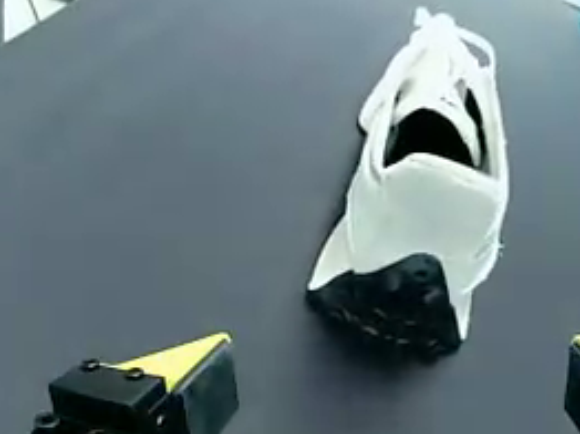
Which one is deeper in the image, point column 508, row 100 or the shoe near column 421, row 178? Point column 508, row 100
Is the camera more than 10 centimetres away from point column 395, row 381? Yes
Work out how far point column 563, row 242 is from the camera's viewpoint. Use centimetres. 30.7 centimetres
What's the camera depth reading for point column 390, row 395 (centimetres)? 22.6 centimetres
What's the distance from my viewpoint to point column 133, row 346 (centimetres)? 23.2 centimetres
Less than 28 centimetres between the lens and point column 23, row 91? No
